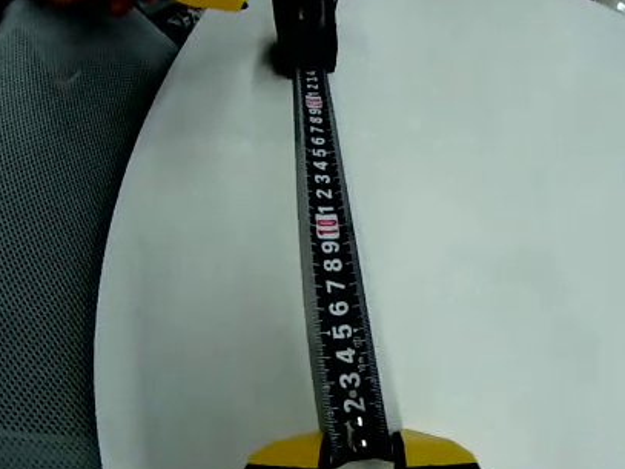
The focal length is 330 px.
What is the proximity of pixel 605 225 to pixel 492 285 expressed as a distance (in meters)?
0.100

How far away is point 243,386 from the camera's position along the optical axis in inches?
5.32

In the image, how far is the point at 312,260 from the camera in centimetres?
14.2

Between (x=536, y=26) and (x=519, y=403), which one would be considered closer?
(x=519, y=403)

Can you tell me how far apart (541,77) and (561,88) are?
0.82 inches

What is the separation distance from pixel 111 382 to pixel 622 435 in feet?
0.931

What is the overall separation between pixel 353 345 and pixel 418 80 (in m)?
0.200

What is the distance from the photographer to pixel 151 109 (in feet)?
0.861

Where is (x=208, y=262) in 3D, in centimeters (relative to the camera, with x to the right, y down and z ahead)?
(-5.7, 1.4, 17.0)

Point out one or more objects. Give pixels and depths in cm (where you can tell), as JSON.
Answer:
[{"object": "case", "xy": [306, 9], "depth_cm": 19.5}, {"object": "grey mesh sleeve", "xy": [5, 239]}, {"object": "blade", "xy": [329, 223], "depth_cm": 15.2}]

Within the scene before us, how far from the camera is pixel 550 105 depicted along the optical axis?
19.6 centimetres

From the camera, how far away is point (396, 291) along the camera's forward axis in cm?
14.5

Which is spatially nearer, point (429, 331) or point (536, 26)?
point (429, 331)

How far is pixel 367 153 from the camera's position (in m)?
0.188

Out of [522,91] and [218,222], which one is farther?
[522,91]

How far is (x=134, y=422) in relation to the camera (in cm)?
13.3

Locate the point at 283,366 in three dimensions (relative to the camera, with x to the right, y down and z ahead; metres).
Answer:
(-0.014, 0.058, 0.137)

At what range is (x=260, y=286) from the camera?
6.20 inches
